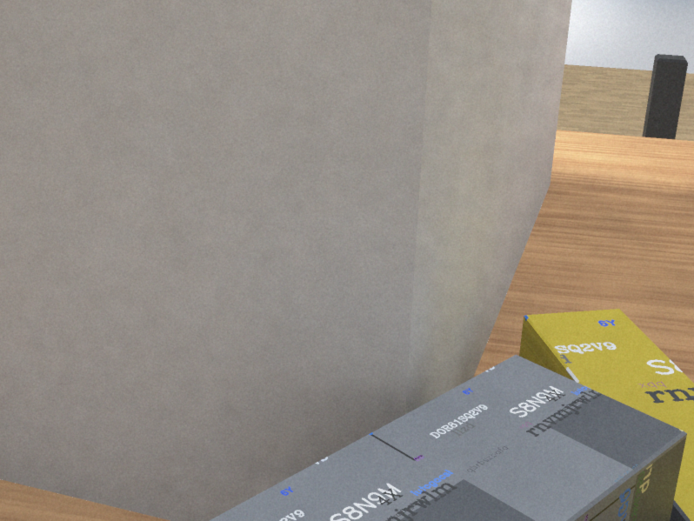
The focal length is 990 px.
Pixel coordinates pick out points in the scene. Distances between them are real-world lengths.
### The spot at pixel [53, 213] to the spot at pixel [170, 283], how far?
About 1.7in apart.

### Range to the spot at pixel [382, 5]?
The depth is 9.7in.

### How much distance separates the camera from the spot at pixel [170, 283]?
Looks like 11.8in.

